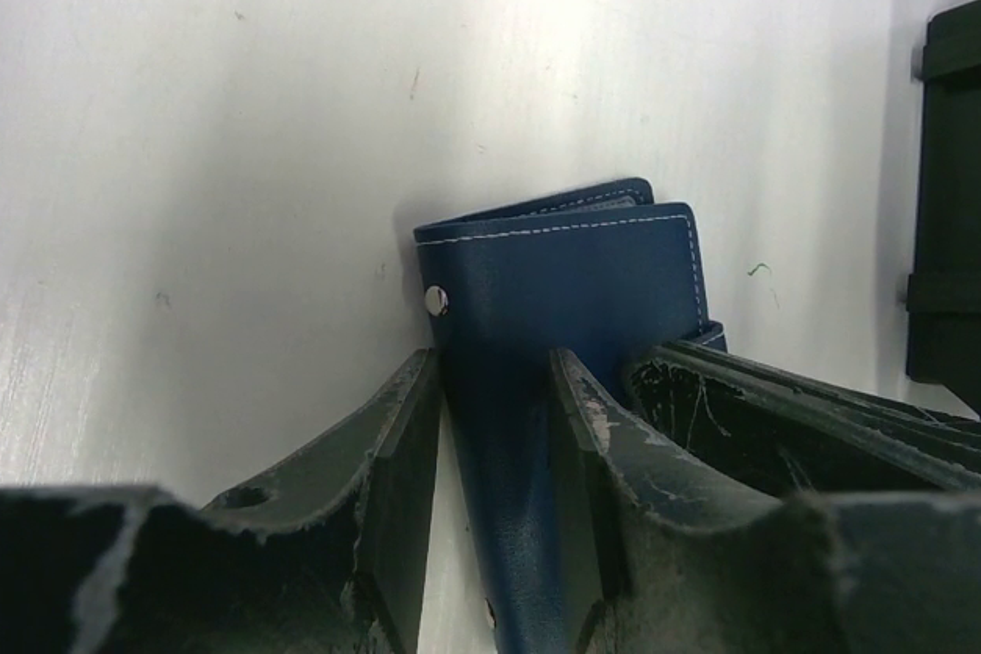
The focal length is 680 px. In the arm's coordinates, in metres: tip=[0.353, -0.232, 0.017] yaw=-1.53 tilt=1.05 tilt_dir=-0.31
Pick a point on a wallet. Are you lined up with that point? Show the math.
Wallet: pixel (560, 271)
Spot straight below the gripper: (491, 364)
Gap right in the picture ≈ 0.017 m
Gap up in the picture ≈ 0.020 m
Picture right, in the arm's axes = (cos(yaw), sin(yaw)) = (cos(-1.53), sin(-1.53)) = (0.041, -0.999)
Picture up, in the arm's axes = (-sin(yaw), cos(yaw)) = (0.999, 0.041)
Move = gap right * picture right + gap up * picture up = 0.017 * (0.041, -0.999) + 0.020 * (0.999, 0.041) = (0.021, -0.016) m
Target = tip + move = (0.353, -0.232) + (0.021, -0.016) = (0.374, -0.248) m
Distance to move = sqrt(0.021^2 + (-0.016)^2) = 0.026 m
Lined up (within 0.02 m)? 0.026 >= 0.02, so no
